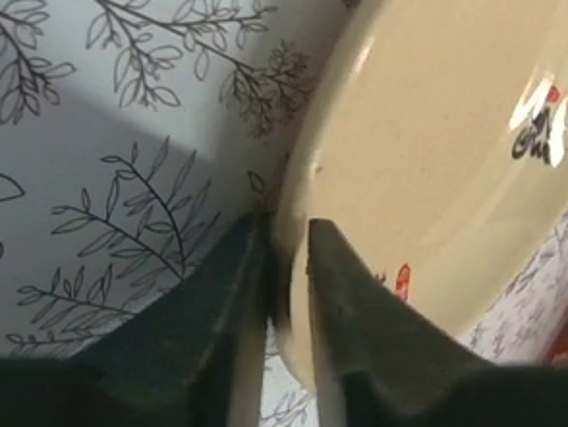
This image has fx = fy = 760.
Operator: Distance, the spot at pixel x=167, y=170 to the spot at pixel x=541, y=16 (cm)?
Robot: 11cm
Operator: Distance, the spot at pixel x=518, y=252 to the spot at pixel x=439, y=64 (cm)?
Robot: 9cm
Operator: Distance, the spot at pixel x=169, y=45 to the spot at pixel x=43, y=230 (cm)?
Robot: 3cm
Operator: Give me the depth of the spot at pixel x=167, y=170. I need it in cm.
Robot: 13cm
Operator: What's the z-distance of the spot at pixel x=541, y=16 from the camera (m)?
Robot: 0.19m
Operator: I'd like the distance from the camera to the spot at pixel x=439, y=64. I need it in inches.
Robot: 6in
